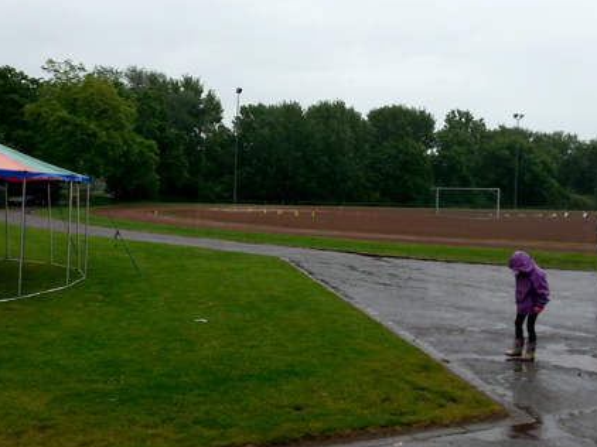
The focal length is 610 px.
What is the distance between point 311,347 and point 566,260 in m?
14.7

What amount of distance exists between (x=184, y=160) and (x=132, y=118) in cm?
1585

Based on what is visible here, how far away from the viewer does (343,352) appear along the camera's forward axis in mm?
7920

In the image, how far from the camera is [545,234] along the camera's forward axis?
3663 centimetres

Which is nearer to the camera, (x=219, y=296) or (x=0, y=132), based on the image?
(x=219, y=296)

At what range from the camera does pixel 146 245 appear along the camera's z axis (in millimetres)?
20927

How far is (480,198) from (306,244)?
54508mm

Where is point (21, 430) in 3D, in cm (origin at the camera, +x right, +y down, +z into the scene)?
(-234, 175, 504)

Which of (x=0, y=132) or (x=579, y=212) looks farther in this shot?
(x=579, y=212)

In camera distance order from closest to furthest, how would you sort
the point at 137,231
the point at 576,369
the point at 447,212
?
the point at 576,369
the point at 137,231
the point at 447,212

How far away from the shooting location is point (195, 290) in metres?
12.1

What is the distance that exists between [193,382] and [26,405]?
5.47 feet

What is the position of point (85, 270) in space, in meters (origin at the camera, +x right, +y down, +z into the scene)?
(-4.98, 1.11, 13.98)

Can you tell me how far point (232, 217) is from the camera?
1749 inches

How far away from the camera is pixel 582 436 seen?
18.6ft

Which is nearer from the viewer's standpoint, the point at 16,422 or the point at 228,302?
the point at 16,422

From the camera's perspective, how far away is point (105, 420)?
533cm

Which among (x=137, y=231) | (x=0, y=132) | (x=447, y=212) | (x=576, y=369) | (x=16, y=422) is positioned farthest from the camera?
(x=447, y=212)

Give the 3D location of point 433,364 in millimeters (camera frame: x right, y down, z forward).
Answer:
(1662, 1741, 7690)

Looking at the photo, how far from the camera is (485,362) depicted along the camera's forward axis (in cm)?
816

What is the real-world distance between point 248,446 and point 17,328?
5167 mm

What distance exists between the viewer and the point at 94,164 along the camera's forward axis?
5030 cm

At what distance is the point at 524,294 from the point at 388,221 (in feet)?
126
